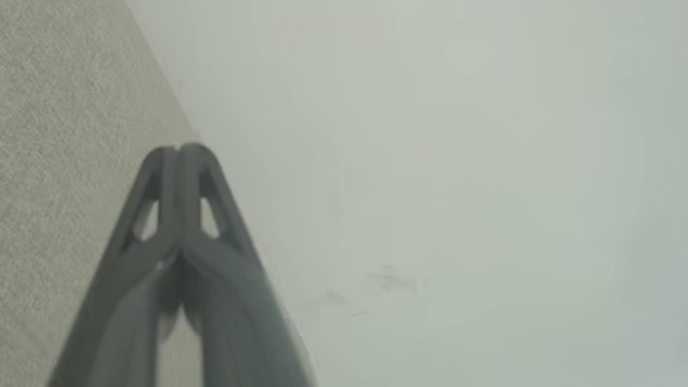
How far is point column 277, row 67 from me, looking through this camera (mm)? About 671 mm from the camera.
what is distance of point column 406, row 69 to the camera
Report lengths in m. Its depth is about 0.699 m.
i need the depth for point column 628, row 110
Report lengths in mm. Somewhere near 789 mm.
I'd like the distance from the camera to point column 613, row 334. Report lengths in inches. Close to 44.8 in.
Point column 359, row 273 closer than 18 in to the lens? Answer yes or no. No
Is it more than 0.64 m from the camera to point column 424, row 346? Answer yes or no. Yes
